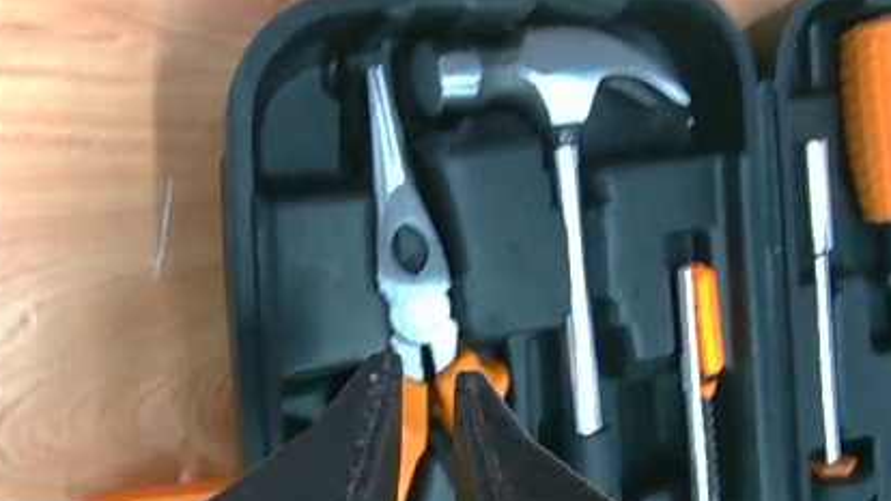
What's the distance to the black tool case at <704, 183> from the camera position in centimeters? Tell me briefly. I'd estimate 22.8 centimeters.
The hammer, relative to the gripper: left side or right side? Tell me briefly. Right, I think.
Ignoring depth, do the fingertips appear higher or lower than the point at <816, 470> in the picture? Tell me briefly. The fingertips are higher in the picture.
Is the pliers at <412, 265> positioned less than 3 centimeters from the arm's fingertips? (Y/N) N
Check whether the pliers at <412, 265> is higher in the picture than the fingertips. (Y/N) Y.
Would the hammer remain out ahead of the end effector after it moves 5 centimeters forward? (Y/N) Y
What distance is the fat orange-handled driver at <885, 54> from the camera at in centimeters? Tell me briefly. That's 25.5 centimeters.
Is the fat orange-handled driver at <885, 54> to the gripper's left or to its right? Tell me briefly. Right.
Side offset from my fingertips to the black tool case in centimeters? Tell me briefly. Approximately 7.4 centimeters right.
